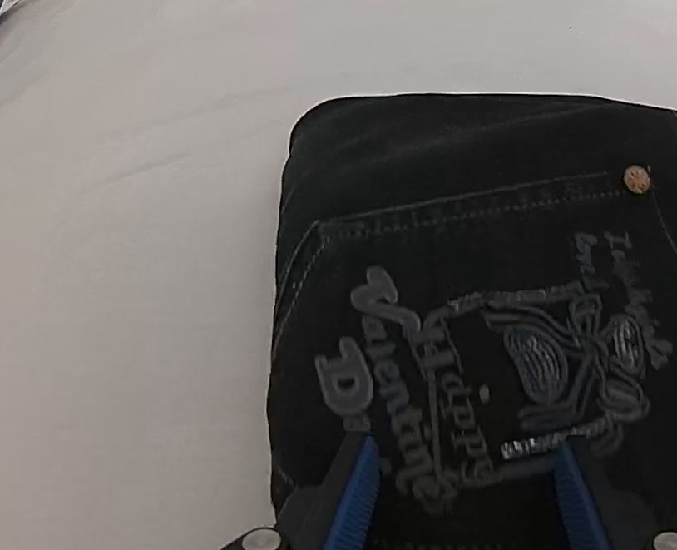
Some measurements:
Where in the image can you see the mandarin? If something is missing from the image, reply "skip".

skip

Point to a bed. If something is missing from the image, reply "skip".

x=131, y=154

